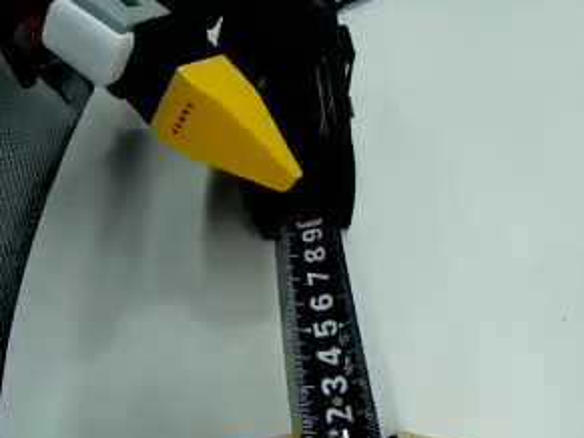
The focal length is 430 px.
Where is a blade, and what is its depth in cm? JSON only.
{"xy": [324, 328], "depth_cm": 13.4}
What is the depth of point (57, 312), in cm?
16.5
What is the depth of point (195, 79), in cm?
11.2
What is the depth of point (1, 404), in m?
0.138
